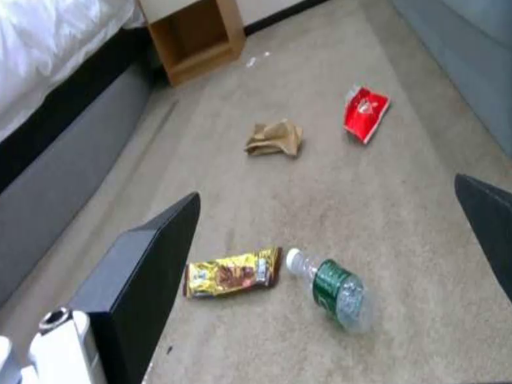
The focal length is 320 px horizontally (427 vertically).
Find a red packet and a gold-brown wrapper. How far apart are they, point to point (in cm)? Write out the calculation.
Red packet: pixel (364, 114), depth ≈ 83.2 cm
Gold-brown wrapper: pixel (233, 273), depth ≈ 63.3 cm
Offset across the image ≈ 39.0 cm
Depth offset = 83.2 - 63.3 = 19.9 cm
Straight-line distance = √(offset across the image² + depth offset²) = √(39.0² + 19.9²) = 43.8 cm
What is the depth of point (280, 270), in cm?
61.7
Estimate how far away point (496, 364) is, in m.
0.393
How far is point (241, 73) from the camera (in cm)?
153.0
